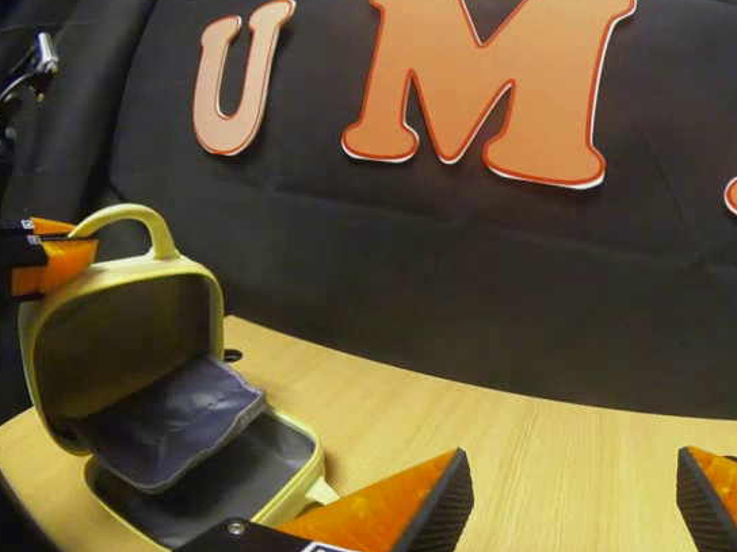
camera range to the spot at 546,480 (cm) ... 45
depth separation the spot at 558,513 to the spot at 424,313 (cm) ... 26
the spot at 602,31 camera depth (cm) ... 38
